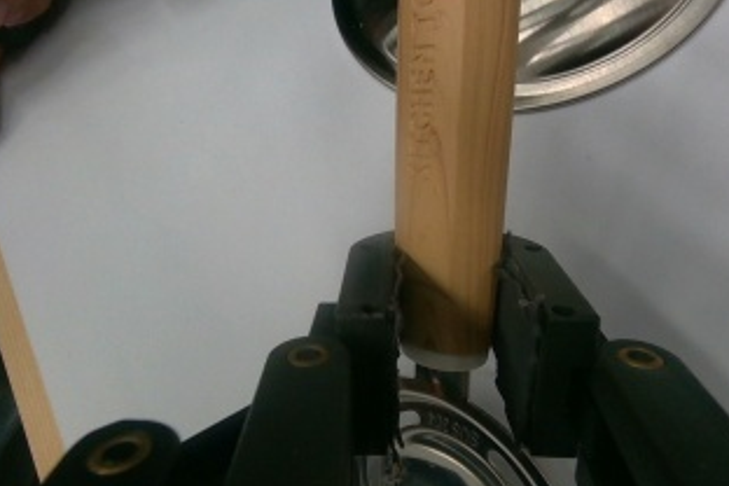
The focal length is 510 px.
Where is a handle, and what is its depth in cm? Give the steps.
Position in the image: (454, 150)
Edges: (395, 171), (505, 173)
Size in pixels = √((505 - 395)² + (173 - 171)²) = 110 px
Physical size ≈ 2.0 cm
Depth = focal length · physical size / size in pixels = 510 · 2.0 / 110 = 9.3 cm
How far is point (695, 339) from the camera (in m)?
0.13
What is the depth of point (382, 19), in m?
0.19
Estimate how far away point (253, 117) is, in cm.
20.2
